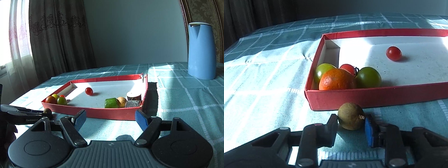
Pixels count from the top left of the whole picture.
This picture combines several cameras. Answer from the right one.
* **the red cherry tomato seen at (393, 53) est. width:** 2.9 cm
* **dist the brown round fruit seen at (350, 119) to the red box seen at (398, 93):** 6.6 cm
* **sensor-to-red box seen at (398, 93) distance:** 17.3 cm
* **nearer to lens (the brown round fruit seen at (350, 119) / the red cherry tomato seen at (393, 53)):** The brown round fruit
